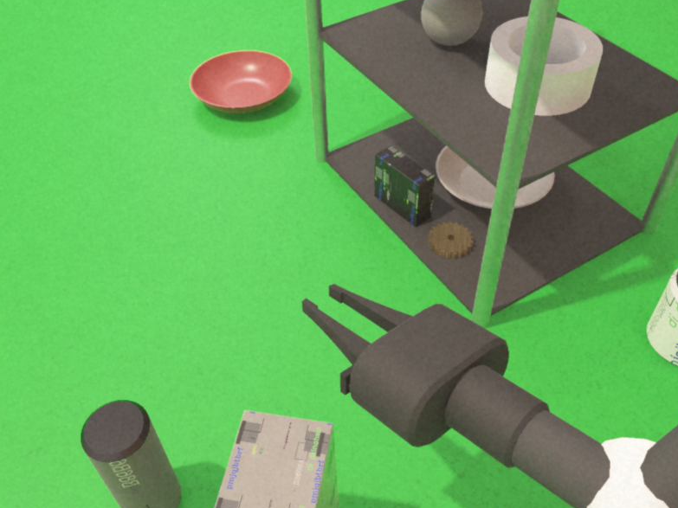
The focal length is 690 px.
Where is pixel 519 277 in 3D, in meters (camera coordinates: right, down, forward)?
(0.206, 0.027, 0.788)

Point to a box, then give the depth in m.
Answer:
[403, 185], 0.820 m

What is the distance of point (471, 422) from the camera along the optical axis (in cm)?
43.0

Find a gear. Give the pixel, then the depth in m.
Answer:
(450, 240), 0.830 m

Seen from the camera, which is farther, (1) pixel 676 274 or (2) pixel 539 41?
(1) pixel 676 274

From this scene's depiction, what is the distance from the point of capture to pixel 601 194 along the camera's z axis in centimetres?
87.8

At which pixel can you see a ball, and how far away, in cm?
(451, 16), 72.8 cm

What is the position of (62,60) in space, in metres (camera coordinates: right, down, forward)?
(-0.458, -0.322, 1.141)

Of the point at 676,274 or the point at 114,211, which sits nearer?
the point at 676,274

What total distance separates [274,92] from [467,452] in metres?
0.63

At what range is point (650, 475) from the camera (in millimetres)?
367

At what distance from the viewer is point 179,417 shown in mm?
685

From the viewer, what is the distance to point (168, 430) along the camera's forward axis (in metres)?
0.68

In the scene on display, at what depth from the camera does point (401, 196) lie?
2.743 feet

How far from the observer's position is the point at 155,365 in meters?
0.73

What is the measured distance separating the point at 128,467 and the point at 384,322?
22.6cm

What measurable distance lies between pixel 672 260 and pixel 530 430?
49.3 centimetres

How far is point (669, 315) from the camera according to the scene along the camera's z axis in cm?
67.9

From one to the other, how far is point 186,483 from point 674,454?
1.424ft

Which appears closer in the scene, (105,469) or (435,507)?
(105,469)
